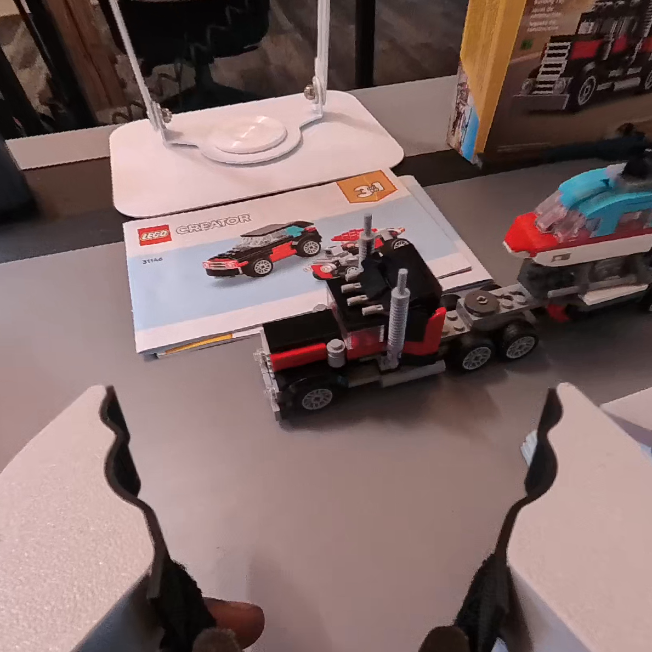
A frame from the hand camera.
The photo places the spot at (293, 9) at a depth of 345.4 centimeters.
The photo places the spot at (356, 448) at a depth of 19.3 centimeters.
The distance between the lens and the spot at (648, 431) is 12.5 centimeters.
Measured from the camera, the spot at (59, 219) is 34.3 centimeters away.
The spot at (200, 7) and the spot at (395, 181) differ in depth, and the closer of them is the spot at (395, 181).
